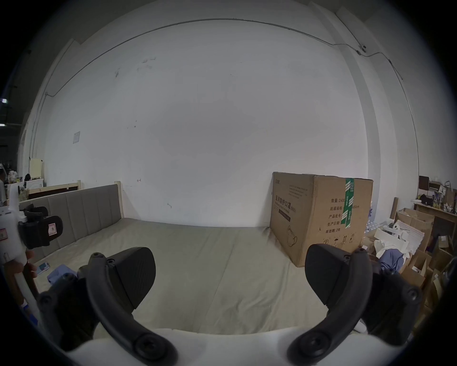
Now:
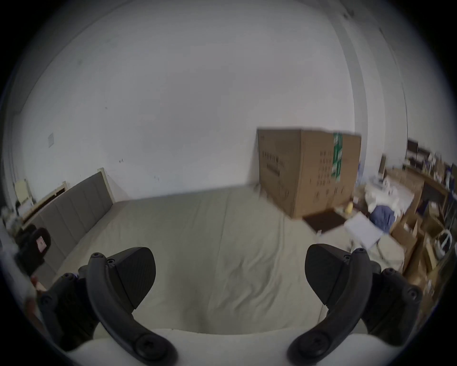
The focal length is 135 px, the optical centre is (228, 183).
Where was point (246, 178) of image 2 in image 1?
[257, 221]
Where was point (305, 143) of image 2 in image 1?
[317, 190]
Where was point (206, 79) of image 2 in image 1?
[230, 119]
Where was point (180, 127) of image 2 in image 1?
[200, 162]
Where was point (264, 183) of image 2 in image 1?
[274, 227]
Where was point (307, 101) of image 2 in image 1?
[323, 148]
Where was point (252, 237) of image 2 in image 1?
[254, 280]
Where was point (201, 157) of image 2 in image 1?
[215, 194]
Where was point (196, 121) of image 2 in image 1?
[216, 158]
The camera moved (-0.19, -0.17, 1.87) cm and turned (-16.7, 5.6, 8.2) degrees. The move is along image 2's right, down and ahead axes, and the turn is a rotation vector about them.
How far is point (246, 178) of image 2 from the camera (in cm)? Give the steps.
In image 1: (257, 221)
Lens distortion: small
Corrected for the turn = (257, 221) rotated by (16.7, -5.6, -8.2) degrees = (245, 177)
Shift in x = 245 - 246 = -1 px, too small to triangulate
Depth ≈ 122.9 cm
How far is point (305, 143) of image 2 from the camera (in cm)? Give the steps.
In image 1: (317, 190)
Lens distortion: too large to triangulate
Depth ≈ 53.0 cm
